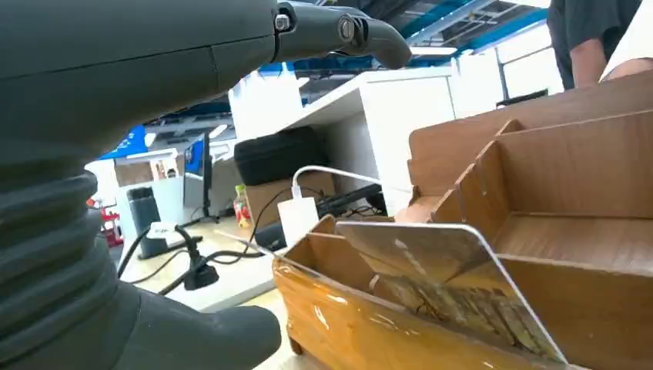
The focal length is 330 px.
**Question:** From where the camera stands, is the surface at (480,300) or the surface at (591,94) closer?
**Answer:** the surface at (480,300)

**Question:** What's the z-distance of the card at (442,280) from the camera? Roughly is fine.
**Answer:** 9 centimeters

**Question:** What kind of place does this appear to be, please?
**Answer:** An indoor office or workshop

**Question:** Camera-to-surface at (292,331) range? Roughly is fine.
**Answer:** 23 centimeters

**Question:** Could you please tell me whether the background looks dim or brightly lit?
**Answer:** The background is brightly lit, with some areas looking washed out.

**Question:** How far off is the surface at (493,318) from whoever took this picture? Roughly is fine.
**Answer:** 8 centimeters

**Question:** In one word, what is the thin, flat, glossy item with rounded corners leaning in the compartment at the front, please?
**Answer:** Card

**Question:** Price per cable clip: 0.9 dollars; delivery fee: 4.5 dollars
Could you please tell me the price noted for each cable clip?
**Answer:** The noted price for each cable clip is 0.9 dollars.

